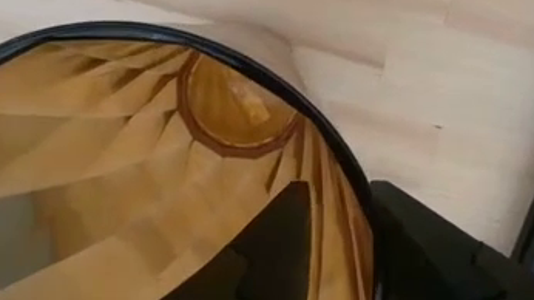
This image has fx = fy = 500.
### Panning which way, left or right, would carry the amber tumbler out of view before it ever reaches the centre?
right

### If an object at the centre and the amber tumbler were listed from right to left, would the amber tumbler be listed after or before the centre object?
after

